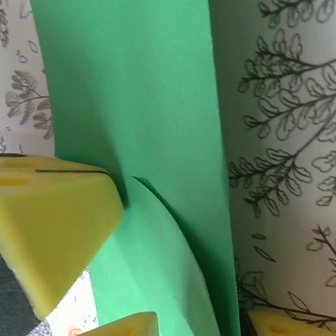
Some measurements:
[INFO] TCP lateral offset to the paper seen at (165,272) (inches): 0.4 to the left
[INFO] tool tip to the paper seen at (165,272) along axis (inches): 0.6
[INFO] the paper seen at (165,272) offset above or below gripper aim (wrist camera) (inches): 0.2 up
